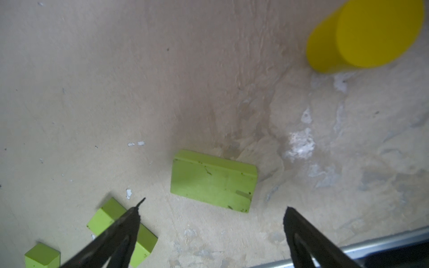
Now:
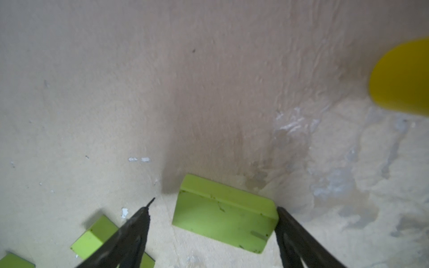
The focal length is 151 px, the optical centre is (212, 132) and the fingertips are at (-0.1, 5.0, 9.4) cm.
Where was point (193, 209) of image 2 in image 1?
[186, 175]
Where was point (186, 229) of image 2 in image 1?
[182, 195]
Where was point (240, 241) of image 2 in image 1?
[228, 201]
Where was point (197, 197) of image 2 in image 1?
[188, 163]
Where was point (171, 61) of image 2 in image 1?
[152, 59]
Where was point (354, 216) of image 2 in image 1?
[322, 175]
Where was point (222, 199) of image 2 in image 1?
[208, 164]
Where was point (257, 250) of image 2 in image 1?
[244, 209]
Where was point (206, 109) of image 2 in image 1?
[183, 94]
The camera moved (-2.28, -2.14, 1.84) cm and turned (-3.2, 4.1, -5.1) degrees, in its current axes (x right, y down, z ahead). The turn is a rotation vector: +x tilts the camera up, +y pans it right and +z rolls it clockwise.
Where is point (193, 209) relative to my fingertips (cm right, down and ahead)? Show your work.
Match in image 1: (186, 175)
Lens distortion: small
With the camera's turn undone = (186, 175) rotated by (3.2, -4.1, 5.1) degrees = (172, 164)
Disparity in y = 164 - 209 = -45 px
Pixels from centre = 164 - 132 = 32 px
Depth = (focal length × move down - pixels from centre × move ahead) / disparity = (151 × (-2.14) - 32 × 1.84) / (-45) = (-323.14 - 58.88) / (-45) = -382.02 / (-45) = 8.5 cm
Right of the camera ≈ -1.0 cm
Down from the camera ≈ 4.1 cm
Offset = (right, down, depth) - fingertips = (-1.0, 4.1, 8.5) - (-0.1, 5.0, 9.4) = (-0.9, -0.9, -0.9) cm
Between the fingers? maybe
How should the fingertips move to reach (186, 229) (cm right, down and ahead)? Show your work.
Match in image 1: (182, 195)
Lens distortion: small
With the camera's turn undone = (182, 195) rotated by (3.2, -4.1, 5.1) degrees = (166, 183)
Disparity in y = 183 - 229 = -46 px
Pixels from centre = 183 - 132 = 51 px
Depth = (focal length × move down - pixels from centre × move ahead) / disparity = (151 × (-2.14) - 51 × 1.84) / (-46) = (-323.14 - 93.84) / (-46) = -416.98 / (-46) = 9.1 cm
Right of the camera ≈ -1.5 cm
Down from the camera ≈ 5.4 cm
Offset = (right, down, depth) - fingertips = (-1.5, 5.4, 9.1) - (-0.1, 5.0, 9.4) = (-1.4, 0.4, -0.3) cm
Between the fingers? yes
